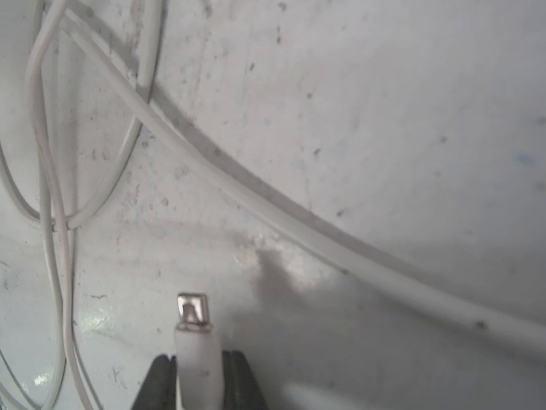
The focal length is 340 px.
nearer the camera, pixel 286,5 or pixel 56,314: pixel 286,5
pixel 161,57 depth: 9.7 centimetres
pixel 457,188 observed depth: 6.6 centimetres
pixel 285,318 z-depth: 9.0 centimetres
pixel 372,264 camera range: 7.5 centimetres
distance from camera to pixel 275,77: 7.9 centimetres
